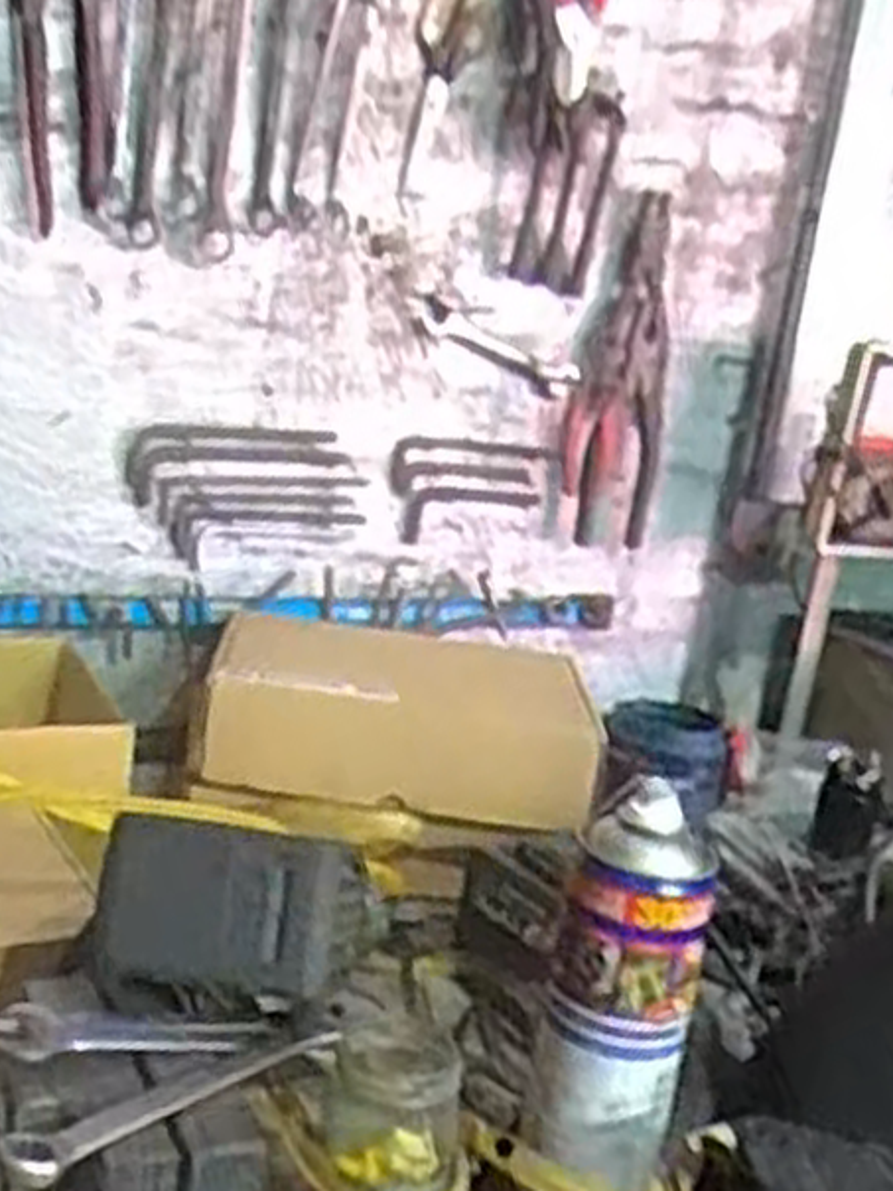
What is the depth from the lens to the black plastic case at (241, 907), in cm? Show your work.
Opposite edges: (96, 895), (361, 924)
Physical span parallel to the image plane ≈ 11.9 cm
Apparent span = √((361 − 96)² + (924 − 895)²) = 267 px
Focal length ≈ 1540 px
Depth = focal length × physical span ÷ apparent span = 1540 × 11.9 ÷ 267 = 68.6 cm
